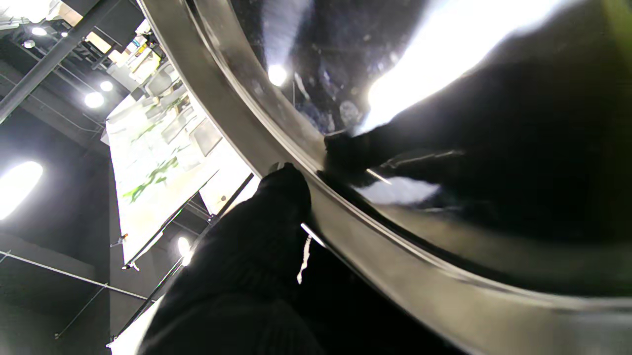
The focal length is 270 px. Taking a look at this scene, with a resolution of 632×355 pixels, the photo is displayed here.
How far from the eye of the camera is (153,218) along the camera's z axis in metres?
1.51

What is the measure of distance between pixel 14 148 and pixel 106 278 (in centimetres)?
241.3

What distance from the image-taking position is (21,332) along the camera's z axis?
2575 millimetres

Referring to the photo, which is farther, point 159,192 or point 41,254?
point 41,254

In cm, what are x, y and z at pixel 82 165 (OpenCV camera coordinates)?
(-369.1, -37.9, 433.4)

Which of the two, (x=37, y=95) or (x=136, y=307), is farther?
(x=37, y=95)

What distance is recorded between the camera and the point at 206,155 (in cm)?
158.1

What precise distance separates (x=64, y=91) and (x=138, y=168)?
4.51 m

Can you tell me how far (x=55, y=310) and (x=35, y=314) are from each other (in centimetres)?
18.7

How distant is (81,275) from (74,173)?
195.3 cm

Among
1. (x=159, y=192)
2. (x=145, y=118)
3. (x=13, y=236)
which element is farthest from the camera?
(x=13, y=236)

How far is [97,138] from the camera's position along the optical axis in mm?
4921

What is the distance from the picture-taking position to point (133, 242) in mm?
1498

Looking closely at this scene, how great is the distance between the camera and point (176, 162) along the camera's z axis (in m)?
1.70

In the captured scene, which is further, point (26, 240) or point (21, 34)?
point (21, 34)

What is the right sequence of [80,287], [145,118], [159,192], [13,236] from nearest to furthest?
[159,192] → [145,118] → [13,236] → [80,287]

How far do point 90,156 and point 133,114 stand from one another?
294.8 cm

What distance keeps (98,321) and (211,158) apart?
2718 millimetres

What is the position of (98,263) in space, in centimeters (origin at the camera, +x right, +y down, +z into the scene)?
(-257.1, 91.0, 325.3)

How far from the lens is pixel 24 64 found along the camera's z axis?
439.0cm

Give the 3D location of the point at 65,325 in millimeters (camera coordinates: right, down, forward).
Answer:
(-2772, 1553, 3005)

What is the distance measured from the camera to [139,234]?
4.948 feet

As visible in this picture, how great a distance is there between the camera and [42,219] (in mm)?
3254
